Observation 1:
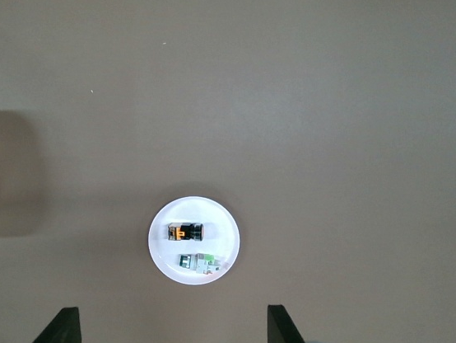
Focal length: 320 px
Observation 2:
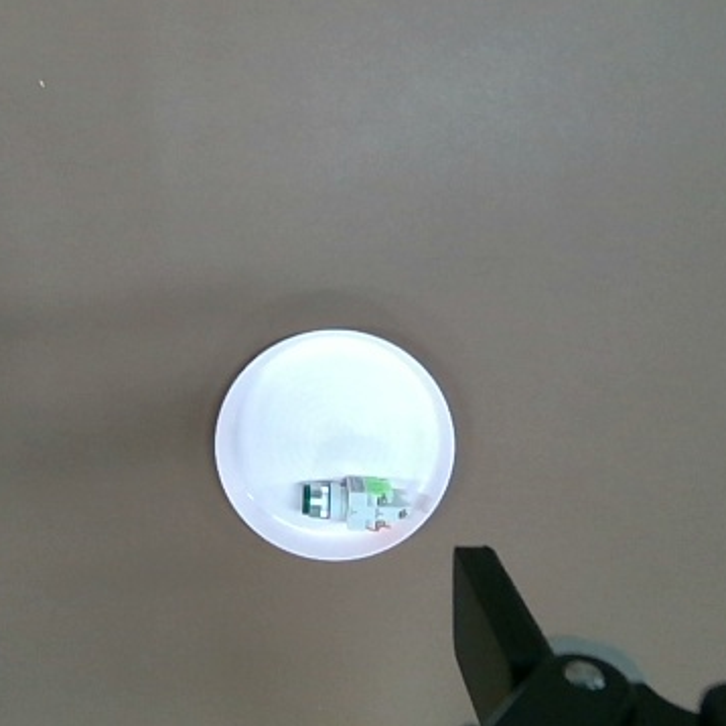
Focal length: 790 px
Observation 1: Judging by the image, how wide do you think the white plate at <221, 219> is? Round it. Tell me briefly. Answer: About 0.18m.
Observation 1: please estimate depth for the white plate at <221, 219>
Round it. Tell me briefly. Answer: About 0.65m from the camera.
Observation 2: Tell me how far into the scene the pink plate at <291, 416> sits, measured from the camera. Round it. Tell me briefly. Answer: Estimated at 0.61m.
